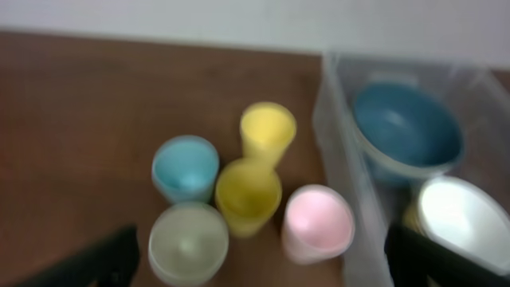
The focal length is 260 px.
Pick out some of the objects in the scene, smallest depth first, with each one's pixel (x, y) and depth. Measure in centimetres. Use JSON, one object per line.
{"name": "white bowl", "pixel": [189, 242], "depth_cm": 33.4}
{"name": "pink cup", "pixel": [319, 225], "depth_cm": 34.5}
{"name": "yellow cup", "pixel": [249, 191], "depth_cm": 35.6}
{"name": "blue cup", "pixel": [186, 168], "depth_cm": 35.8}
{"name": "white bowl", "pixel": [457, 214], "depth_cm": 37.4}
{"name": "yellow cup", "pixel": [267, 128], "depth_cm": 39.9}
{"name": "clear plastic bin", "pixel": [481, 107], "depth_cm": 40.6}
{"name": "dark blue bowl", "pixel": [402, 129], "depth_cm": 44.2}

